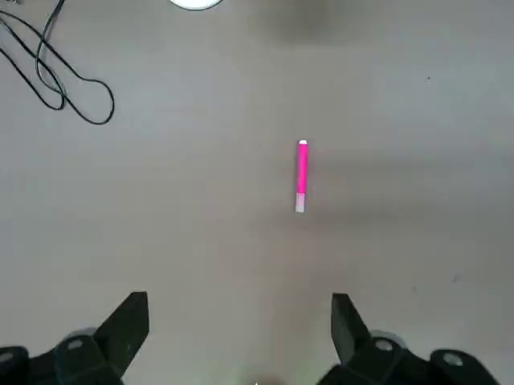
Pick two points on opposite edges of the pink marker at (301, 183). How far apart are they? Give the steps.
Actual size ~ 13.1 cm
Opposite edges: (300, 212), (303, 140)
Size in pixels = sqrt((303 - 300)**2 + (212 - 140)**2) = 72 px
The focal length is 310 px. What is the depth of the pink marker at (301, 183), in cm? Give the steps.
Depth = focal length * actual size / size in pixels = 310 * 13.1 / 72 = 56.4 cm
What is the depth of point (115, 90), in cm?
54.9
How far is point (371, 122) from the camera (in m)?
0.56
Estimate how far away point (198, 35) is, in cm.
53.1
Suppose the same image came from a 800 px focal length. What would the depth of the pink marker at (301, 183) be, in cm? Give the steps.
Depth = focal length * actual size / size in pixels = 800 * 13.1 / 72 = 145.6 cm
